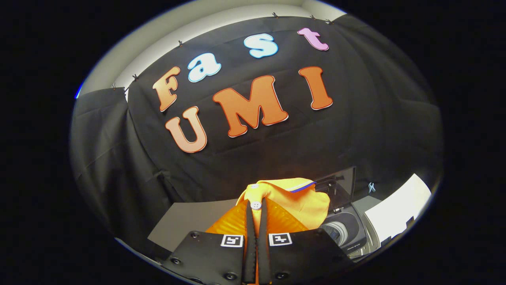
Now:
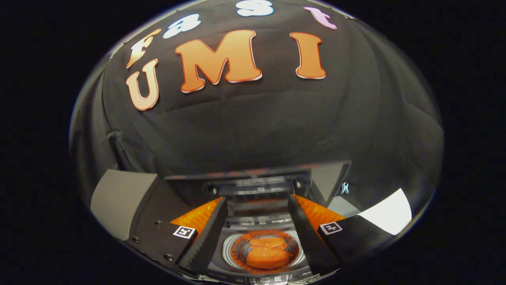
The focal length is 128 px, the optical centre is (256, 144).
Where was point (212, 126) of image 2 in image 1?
[257, 159]
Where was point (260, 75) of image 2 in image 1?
[287, 116]
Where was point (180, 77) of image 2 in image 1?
[225, 124]
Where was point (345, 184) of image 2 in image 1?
[371, 184]
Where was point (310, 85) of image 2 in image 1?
[324, 113]
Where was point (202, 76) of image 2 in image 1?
[243, 122]
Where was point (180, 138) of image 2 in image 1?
[230, 172]
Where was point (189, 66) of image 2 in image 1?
[231, 114]
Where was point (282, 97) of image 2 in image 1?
[306, 129]
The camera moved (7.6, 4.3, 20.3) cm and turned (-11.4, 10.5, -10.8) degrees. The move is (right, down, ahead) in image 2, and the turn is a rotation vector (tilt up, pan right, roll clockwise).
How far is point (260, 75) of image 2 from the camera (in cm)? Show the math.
Same point in image 1: (287, 116)
Lens distortion: too large to triangulate
Depth by eye: about 48.1 cm
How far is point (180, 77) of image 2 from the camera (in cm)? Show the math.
Same point in image 1: (225, 124)
Lens distortion: too large to triangulate
Depth by eye: about 44.0 cm
